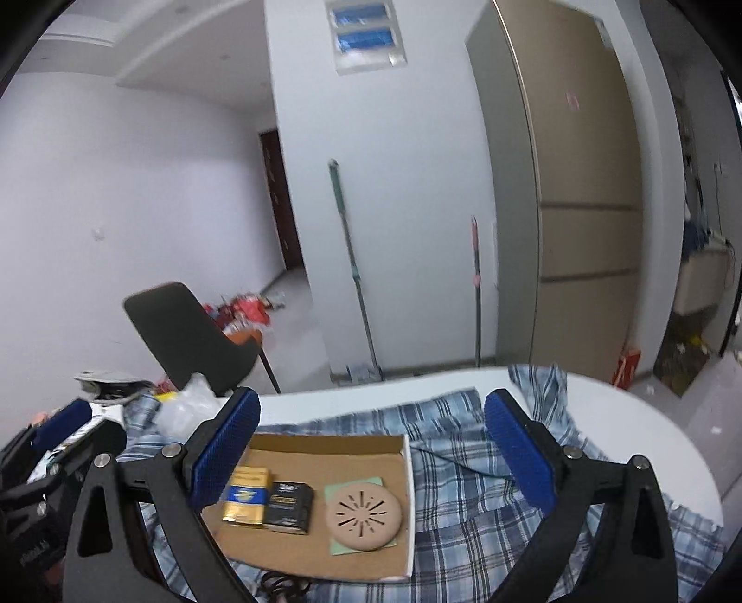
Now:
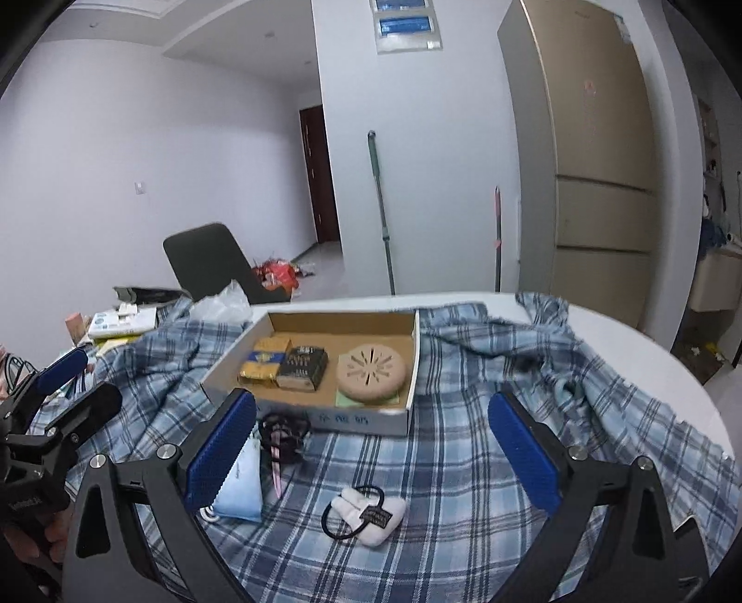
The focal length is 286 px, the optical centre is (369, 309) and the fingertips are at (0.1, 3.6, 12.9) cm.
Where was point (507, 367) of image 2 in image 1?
[507, 489]
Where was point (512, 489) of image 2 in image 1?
out of view
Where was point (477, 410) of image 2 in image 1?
[478, 549]
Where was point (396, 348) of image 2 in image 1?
[387, 480]
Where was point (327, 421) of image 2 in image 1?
[327, 577]
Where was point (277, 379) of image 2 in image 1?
[263, 525]
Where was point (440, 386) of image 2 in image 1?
[438, 519]
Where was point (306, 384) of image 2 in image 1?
[296, 531]
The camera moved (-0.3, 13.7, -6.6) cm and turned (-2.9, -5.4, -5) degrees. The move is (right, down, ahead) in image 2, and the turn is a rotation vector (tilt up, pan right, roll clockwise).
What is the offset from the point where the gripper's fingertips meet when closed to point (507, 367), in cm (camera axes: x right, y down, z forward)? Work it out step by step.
In image 1: (507, 489)
Lens distortion: too large to triangulate
Estimated depth ~ 31.4 cm
Right of the camera ~ 16.7 cm
Down from the camera ~ 7.0 cm
Offset = (right, down, depth) - fingertips = (16.7, 7.0, 31.4) - (0.1, 3.6, 12.9) = (16.6, 3.4, 18.5) cm
Between the fingers? no
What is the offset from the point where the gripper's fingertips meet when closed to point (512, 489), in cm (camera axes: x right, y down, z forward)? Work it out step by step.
In image 1: out of view, so can't triangulate
Estimated depth ~ 18.1 cm
Right of the camera ~ 11.9 cm
Down from the camera ~ 14.9 cm
Offset = (right, down, depth) - fingertips = (11.9, 14.9, 18.1) - (0.1, 3.6, 12.9) = (11.8, 11.3, 5.2) cm
Between the fingers? no
